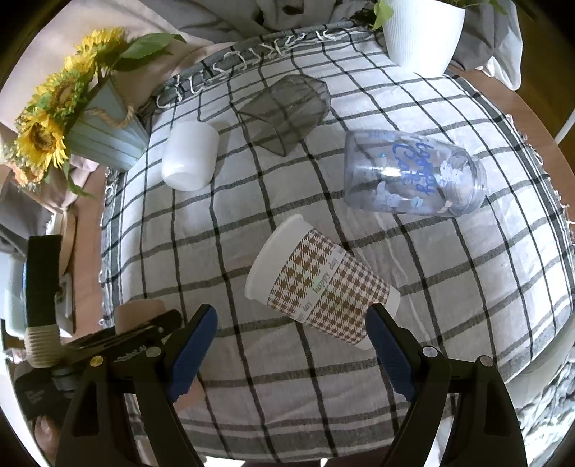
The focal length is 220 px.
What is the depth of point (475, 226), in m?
0.16
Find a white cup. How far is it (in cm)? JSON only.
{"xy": [188, 162], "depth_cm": 20.2}
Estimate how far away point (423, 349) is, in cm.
6.7
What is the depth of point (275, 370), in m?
0.18
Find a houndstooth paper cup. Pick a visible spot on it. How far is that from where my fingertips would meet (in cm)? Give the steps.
Where the fingertips would meet: at (292, 307), depth ≈ 12.9 cm
Houndstooth paper cup: at (302, 274), depth ≈ 13.1 cm
Forward = object depth - fingertip depth = 13.1 - 12.9 = 0.2 cm
Right of the fingertips ≈ 0.6 cm
Down from the fingertips ≈ -2.0 cm
Total distance = √(forward² + right² + down²) = √(0.2² + 0.6² + (-2.0)²) = 2.1 cm
